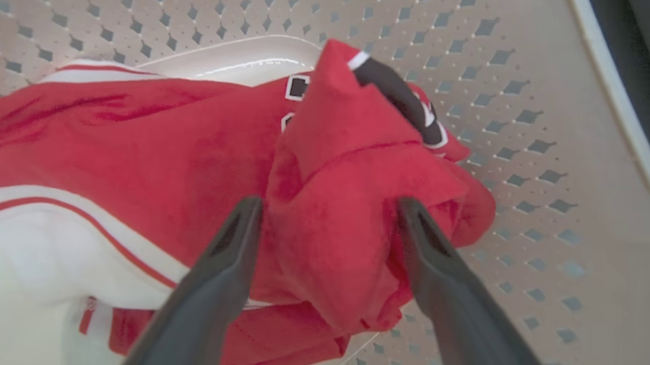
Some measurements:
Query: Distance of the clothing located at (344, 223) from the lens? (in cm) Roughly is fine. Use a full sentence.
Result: Measured from the camera, the clothing located at (344, 223) is 9 cm away.
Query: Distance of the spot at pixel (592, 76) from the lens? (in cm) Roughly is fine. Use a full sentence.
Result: Measured from the camera, the spot at pixel (592, 76) is 11 cm away.
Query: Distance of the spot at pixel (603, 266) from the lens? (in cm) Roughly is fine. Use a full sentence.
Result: Measured from the camera, the spot at pixel (603, 266) is 12 cm away.
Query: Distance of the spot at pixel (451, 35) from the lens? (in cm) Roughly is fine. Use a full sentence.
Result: Measured from the camera, the spot at pixel (451, 35) is 14 cm away.
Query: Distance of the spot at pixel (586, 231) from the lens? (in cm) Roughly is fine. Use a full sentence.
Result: Measured from the camera, the spot at pixel (586, 231) is 12 cm away.
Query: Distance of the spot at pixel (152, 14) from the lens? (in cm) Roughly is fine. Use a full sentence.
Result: Measured from the camera, the spot at pixel (152, 14) is 15 cm away.
